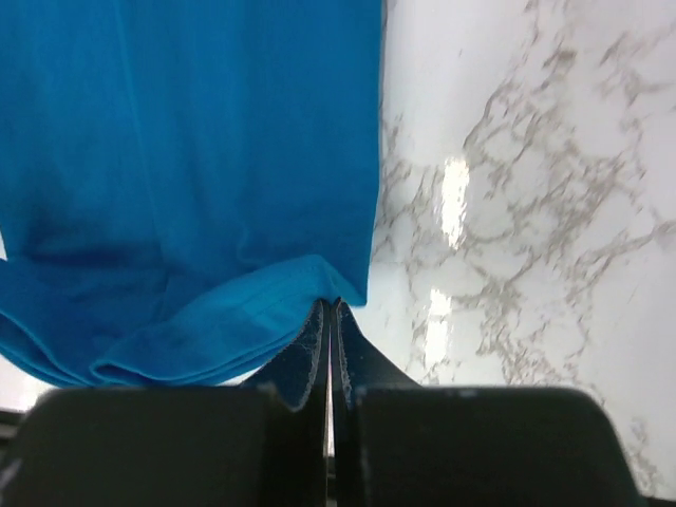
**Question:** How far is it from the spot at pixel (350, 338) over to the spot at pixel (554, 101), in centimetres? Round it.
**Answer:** About 15 cm, straight-line.

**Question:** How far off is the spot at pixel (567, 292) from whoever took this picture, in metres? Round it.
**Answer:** Its depth is about 0.21 m.

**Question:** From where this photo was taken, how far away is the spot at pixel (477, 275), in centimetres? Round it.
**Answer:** Roughly 21 cm.

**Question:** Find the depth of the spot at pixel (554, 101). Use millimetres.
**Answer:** That's 183 mm.

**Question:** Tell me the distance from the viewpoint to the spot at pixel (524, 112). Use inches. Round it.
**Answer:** It's roughly 7 in from the lens.

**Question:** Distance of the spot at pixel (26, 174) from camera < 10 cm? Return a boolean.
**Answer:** false

